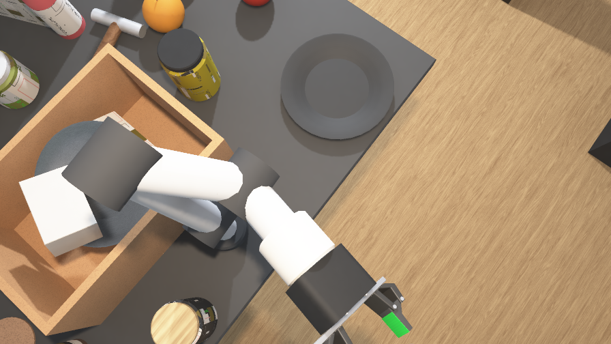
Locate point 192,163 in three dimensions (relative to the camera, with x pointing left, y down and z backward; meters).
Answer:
(0.115, -0.009, -0.472)

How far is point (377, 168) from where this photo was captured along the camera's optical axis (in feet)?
5.940

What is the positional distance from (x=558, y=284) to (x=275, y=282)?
1.039 m

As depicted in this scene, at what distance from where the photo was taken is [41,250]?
85.5 cm

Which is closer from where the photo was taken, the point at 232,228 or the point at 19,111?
the point at 232,228

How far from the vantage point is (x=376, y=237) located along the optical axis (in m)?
1.751

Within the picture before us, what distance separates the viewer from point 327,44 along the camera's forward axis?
92.0 cm

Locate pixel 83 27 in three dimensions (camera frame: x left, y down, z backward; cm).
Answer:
(45.8, -29.8, -95.4)

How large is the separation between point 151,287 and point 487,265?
130.6cm

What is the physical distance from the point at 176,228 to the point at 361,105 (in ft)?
1.363

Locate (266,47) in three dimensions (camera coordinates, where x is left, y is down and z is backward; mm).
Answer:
(80, -252, -938)

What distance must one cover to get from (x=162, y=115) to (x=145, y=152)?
51.7cm

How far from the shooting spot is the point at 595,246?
1720 mm

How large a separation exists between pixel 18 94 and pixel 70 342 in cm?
47.2

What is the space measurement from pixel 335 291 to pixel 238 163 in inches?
6.97

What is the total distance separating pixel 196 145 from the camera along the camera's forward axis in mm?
893

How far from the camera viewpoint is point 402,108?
1863 millimetres

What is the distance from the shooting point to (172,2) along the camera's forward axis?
0.892m

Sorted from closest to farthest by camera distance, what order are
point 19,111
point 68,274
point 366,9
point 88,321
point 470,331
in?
point 88,321 < point 68,274 < point 19,111 < point 470,331 < point 366,9

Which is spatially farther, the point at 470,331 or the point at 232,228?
the point at 470,331

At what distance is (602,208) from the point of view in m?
1.750

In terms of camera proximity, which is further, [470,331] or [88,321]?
[470,331]

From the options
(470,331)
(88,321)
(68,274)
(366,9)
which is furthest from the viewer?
(366,9)
